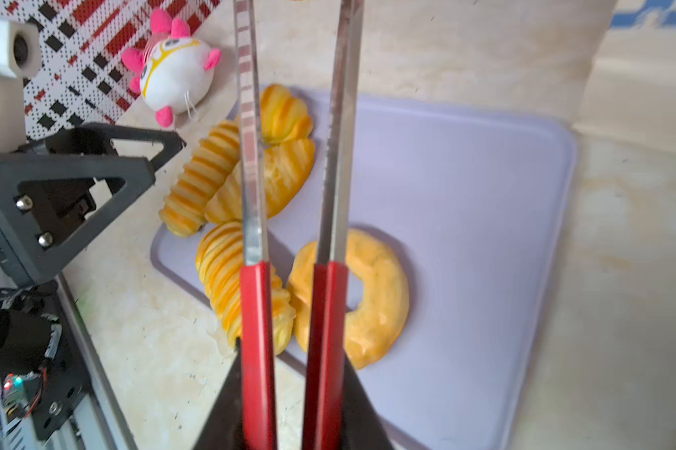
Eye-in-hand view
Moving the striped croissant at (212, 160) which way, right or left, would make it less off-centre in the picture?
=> right
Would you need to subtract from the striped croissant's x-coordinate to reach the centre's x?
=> no
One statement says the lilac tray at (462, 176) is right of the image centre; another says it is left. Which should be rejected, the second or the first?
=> the second
